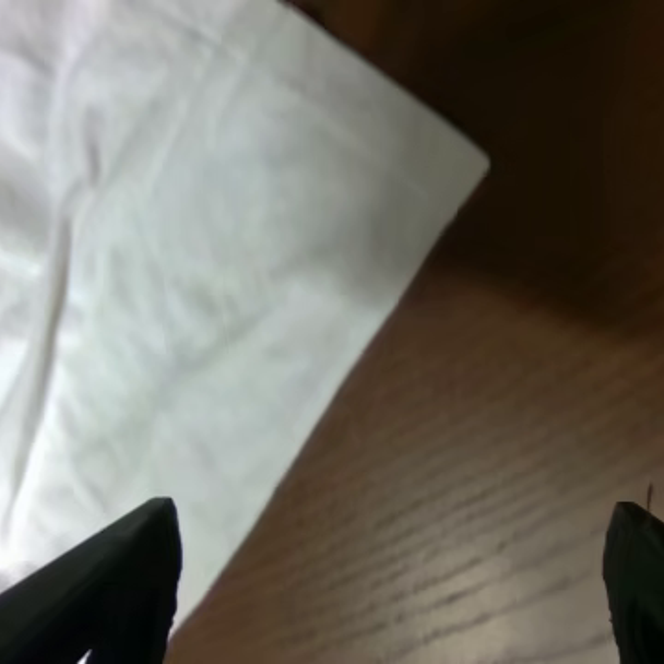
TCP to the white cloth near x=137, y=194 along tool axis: 11.6 centimetres
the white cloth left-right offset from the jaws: left 8.1 centimetres
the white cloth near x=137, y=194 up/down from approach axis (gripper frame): up 3.2 centimetres
